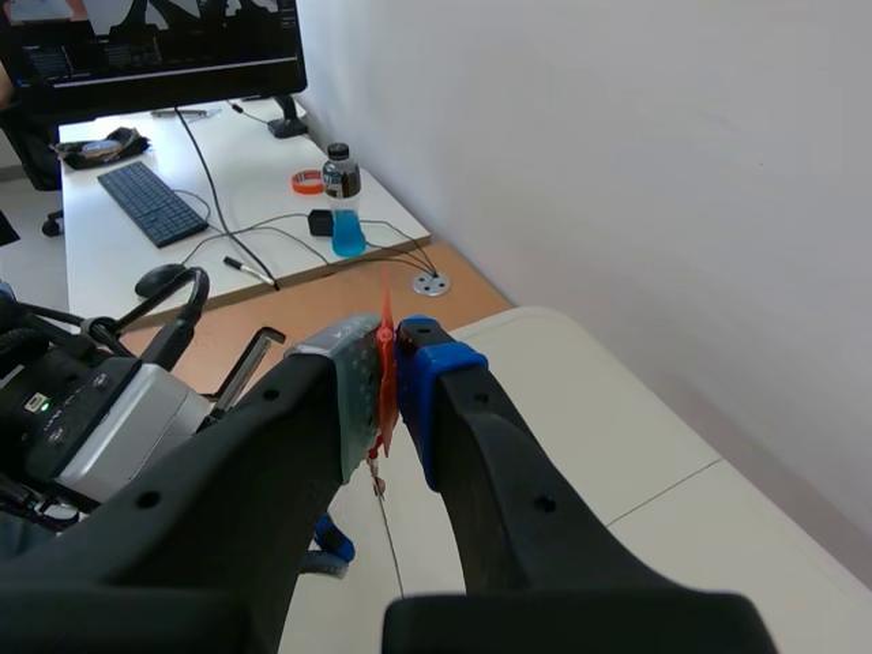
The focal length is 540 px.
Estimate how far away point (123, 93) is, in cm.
117.5
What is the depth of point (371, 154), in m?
1.38
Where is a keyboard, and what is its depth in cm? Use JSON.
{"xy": [158, 211], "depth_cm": 118.4}
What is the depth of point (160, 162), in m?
1.39
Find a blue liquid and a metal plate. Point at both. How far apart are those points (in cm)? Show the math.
Blue liquid: pixel (349, 244), depth ≈ 109.1 cm
Metal plate: pixel (428, 285), depth ≈ 103.3 cm
Gap in the image plane ≈ 18.5 cm
Depth gap = 109.1 - 103.3 = 5.8 cm
Total distance = √(gap in the image plane² + depth gap²) = √(18.5² + 5.8²) = 19.4 cm
